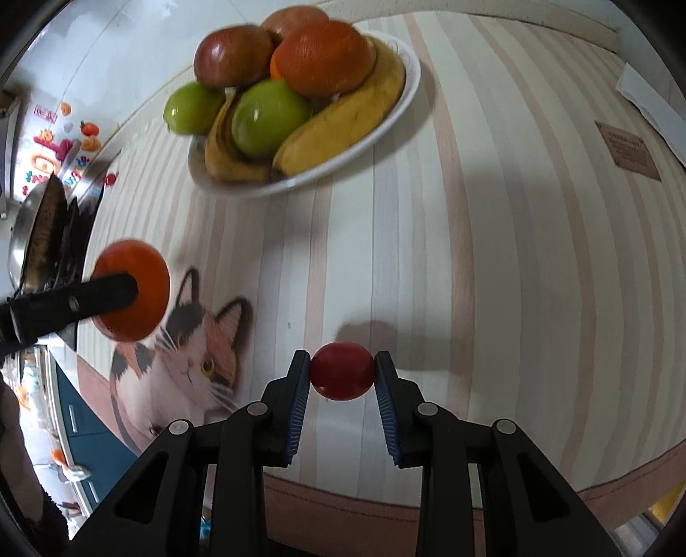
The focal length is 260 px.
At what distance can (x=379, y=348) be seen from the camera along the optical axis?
0.142 metres

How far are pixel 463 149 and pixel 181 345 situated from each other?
264 mm

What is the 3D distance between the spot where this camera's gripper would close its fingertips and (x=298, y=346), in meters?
0.039

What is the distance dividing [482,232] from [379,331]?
8.1 centimetres

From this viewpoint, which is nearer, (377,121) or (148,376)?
(377,121)

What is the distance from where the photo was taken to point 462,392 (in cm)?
12.2

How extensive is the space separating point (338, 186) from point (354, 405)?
5.38 inches

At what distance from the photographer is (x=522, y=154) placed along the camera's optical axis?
0.418 ft

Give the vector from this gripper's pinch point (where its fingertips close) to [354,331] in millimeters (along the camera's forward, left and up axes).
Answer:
(19, -7, 14)

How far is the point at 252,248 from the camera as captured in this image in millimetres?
182

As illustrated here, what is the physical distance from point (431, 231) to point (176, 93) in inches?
9.54

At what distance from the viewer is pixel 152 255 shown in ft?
0.407

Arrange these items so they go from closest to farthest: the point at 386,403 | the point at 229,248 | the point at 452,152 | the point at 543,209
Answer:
the point at 386,403 < the point at 543,209 < the point at 452,152 < the point at 229,248

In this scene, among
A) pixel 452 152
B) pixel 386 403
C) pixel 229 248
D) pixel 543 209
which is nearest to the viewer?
pixel 386 403

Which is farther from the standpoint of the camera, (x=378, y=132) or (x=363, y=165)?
(x=363, y=165)

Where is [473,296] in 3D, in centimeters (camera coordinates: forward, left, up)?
(12.9, -7.1, -0.3)

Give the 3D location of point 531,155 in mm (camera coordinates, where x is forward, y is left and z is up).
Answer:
(125, -126, 90)

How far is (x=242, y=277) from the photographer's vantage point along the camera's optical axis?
0.596ft

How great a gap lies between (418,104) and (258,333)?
0.203 m

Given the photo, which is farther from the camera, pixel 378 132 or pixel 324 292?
pixel 324 292

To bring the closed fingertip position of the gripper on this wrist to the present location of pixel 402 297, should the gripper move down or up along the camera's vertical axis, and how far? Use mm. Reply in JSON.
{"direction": "up", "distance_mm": 33}

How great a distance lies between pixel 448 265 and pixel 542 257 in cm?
5.9

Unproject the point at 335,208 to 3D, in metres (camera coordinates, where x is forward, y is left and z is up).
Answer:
(0.165, 0.003, 0.053)

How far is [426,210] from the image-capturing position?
145 millimetres

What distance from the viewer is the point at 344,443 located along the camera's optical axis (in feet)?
0.453

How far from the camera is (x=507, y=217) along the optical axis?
12.7 cm

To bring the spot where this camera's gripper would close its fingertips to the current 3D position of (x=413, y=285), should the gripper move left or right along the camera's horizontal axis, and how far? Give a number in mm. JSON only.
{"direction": "right", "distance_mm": 38}
